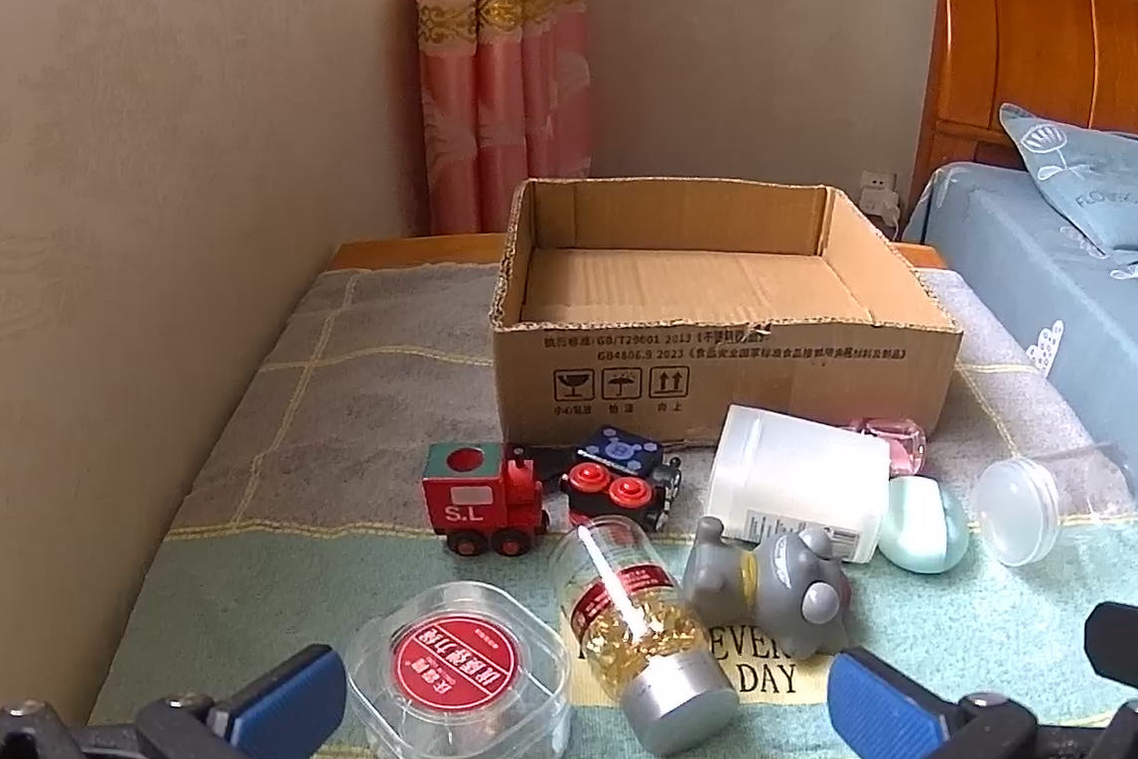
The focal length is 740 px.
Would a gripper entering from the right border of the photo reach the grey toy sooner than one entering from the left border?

Yes.

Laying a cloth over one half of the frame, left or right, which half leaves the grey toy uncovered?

Left.

